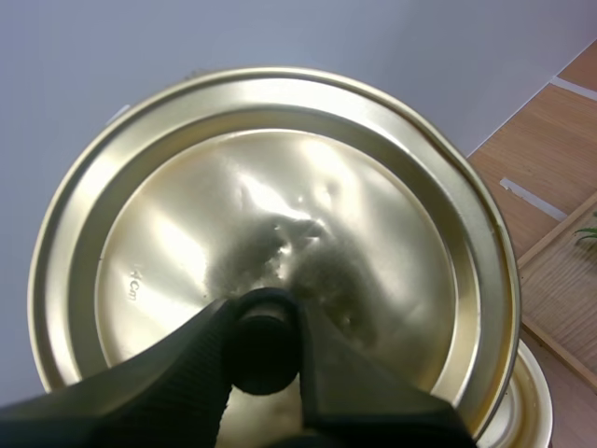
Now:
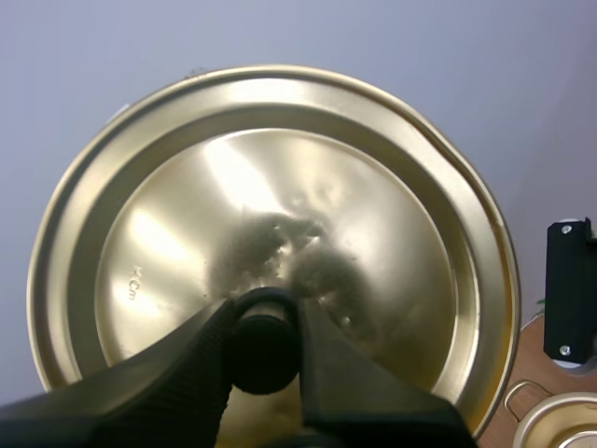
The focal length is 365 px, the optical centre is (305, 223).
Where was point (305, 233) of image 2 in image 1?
moved
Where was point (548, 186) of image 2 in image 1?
[423, 47]
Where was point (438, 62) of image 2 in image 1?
out of view
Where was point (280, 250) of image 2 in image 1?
moved
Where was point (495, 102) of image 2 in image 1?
out of view
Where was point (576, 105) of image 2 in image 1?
out of view
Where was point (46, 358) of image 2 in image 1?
moved
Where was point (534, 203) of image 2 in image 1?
[403, 72]
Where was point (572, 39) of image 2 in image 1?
out of view
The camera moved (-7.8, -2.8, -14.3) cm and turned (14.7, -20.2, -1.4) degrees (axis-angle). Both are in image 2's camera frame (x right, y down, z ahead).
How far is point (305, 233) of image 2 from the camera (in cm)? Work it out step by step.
Same point in image 1: it moved, so can't triangulate
Depth by eye ~ 14.9 cm
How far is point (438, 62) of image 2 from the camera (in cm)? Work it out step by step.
Same point in image 1: out of view, so can't triangulate
Depth by eye ~ 32.2 cm
